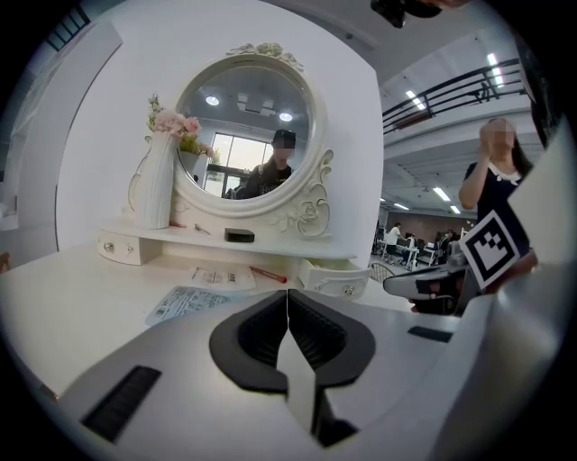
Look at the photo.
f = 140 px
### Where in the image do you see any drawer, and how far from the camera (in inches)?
(335, 282), 10.2 inches

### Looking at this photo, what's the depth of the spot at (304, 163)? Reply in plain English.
Estimated at 15.6 inches.

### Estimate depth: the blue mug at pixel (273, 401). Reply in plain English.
There isn't a blue mug in this view.

